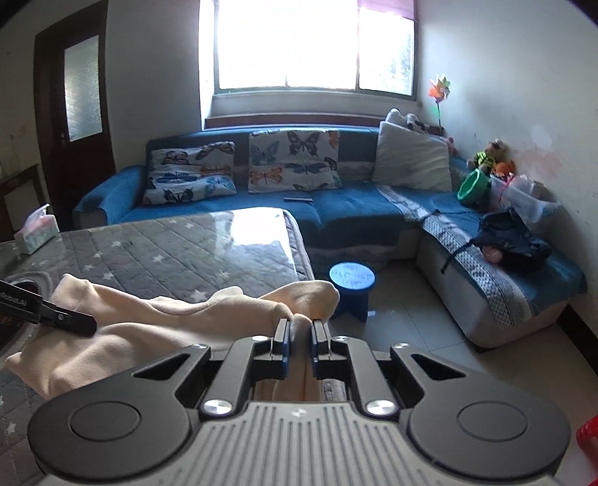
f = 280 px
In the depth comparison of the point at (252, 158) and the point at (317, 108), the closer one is the point at (252, 158).
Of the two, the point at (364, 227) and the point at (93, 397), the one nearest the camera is the point at (93, 397).
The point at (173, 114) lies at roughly 1.69 m from the camera.
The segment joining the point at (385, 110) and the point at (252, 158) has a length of 1.59 m.
